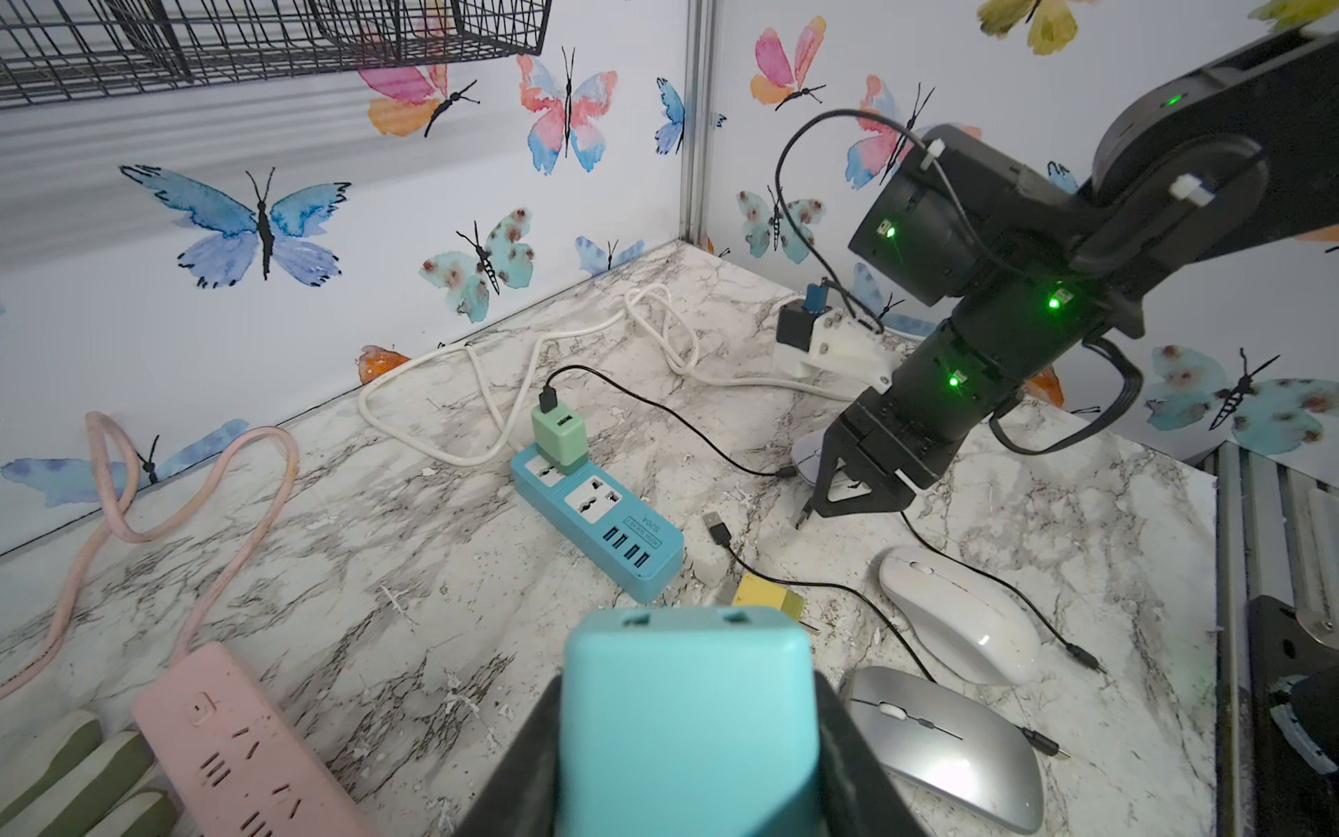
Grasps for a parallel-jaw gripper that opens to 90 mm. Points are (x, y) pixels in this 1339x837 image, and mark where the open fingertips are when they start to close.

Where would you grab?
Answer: [[630, 335], [688, 329]]

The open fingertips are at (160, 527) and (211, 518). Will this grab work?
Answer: Yes

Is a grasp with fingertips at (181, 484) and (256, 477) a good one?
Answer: No

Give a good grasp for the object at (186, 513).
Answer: [[146, 523], [227, 518]]

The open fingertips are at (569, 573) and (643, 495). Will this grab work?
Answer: Yes

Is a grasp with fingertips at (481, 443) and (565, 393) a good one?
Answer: No

